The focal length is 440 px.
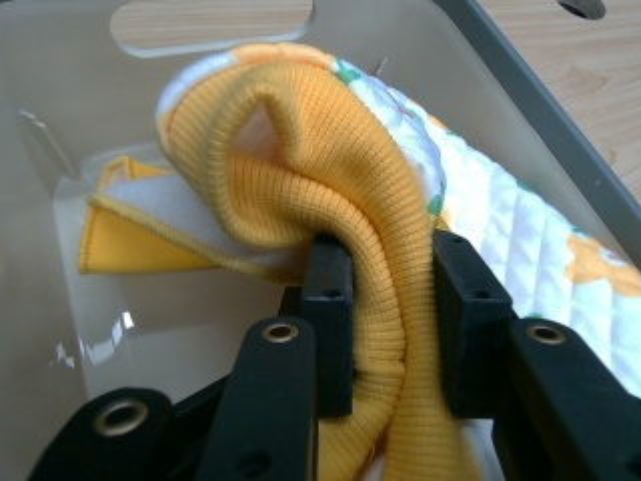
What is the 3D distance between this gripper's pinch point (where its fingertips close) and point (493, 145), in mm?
100

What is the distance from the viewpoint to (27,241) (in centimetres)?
15.8

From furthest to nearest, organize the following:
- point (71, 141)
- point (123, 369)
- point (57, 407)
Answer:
point (71, 141) → point (123, 369) → point (57, 407)

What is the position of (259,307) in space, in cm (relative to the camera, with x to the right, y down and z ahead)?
(-2.6, 2.9, 18.7)

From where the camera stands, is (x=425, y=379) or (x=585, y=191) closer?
(x=425, y=379)

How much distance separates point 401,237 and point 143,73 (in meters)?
0.147

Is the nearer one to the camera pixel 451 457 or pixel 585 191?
pixel 451 457

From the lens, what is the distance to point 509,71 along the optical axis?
163mm

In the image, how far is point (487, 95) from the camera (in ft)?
0.574

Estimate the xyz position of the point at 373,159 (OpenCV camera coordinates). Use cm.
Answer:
(1.0, -1.6, 8.4)

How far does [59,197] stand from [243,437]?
0.183 metres

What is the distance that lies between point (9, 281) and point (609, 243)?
0.633ft

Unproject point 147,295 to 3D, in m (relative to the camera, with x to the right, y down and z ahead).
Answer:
(-0.071, 0.023, 0.182)

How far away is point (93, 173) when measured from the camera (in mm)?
200

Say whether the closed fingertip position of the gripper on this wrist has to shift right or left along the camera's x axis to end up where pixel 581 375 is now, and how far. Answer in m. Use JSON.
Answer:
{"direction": "right", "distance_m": 0.019}

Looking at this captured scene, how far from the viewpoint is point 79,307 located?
0.177 metres

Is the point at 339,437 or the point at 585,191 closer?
the point at 339,437

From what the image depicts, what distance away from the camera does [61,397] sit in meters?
0.148

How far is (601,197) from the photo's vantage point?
14.1cm

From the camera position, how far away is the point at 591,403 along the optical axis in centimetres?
5.1

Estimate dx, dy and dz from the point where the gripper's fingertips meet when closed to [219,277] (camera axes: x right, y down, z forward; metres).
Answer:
(-0.060, 0.010, 0.079)

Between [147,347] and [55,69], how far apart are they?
0.364 feet

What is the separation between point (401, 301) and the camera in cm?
9.0

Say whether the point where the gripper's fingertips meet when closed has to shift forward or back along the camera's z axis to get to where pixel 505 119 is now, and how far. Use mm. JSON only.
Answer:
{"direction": "forward", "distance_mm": 58}

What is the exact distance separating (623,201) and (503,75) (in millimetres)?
66

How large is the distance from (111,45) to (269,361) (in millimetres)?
159

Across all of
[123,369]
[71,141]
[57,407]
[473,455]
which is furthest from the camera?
[71,141]
